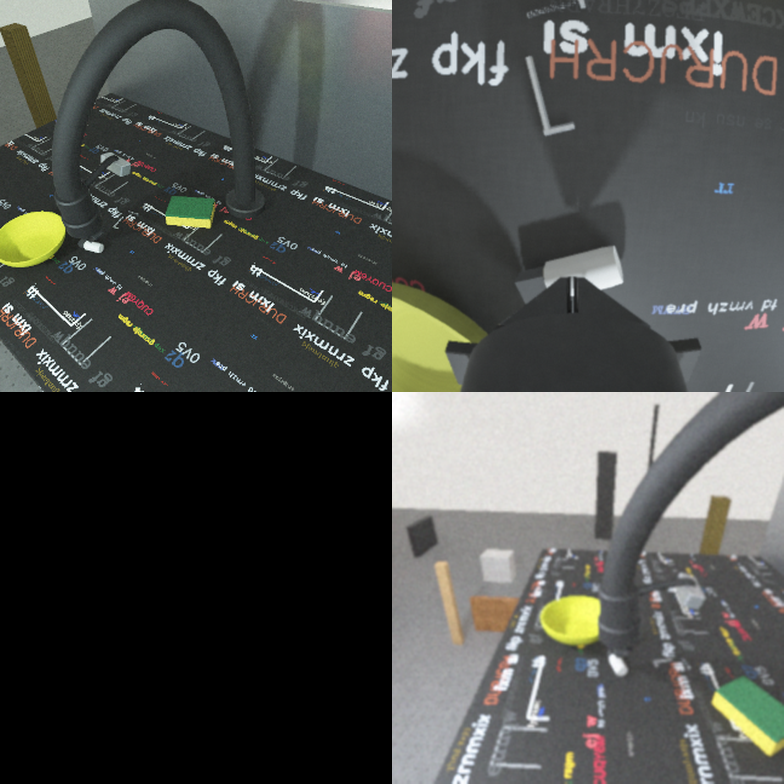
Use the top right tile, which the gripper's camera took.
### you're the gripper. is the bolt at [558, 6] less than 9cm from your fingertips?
no

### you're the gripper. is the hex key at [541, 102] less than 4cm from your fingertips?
no

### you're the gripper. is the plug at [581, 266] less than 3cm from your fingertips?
yes

